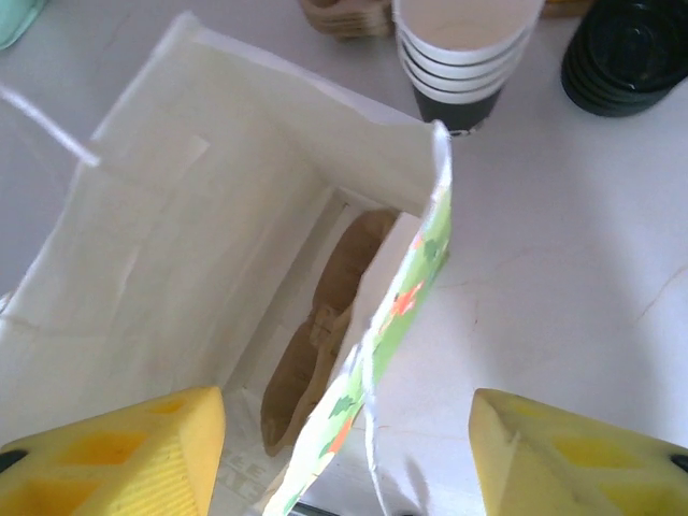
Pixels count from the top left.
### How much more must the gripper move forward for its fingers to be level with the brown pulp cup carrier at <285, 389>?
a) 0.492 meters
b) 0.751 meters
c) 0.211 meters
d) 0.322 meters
c

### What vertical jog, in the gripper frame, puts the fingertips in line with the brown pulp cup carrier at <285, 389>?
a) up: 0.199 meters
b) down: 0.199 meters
b

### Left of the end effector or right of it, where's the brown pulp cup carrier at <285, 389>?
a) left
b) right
a

